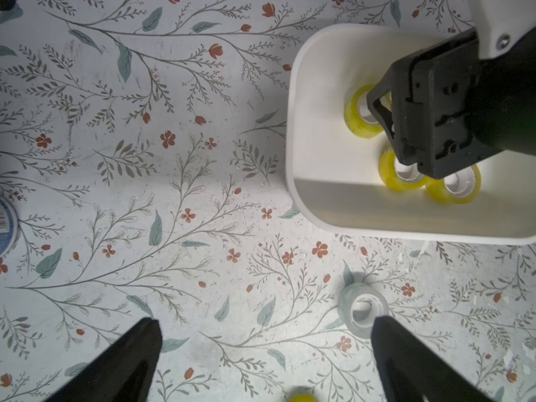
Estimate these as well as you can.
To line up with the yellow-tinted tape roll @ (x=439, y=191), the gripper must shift right.
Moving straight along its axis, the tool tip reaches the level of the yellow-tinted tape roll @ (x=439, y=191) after 6.1 inches.
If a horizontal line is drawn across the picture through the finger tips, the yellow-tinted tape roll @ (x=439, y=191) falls above it.
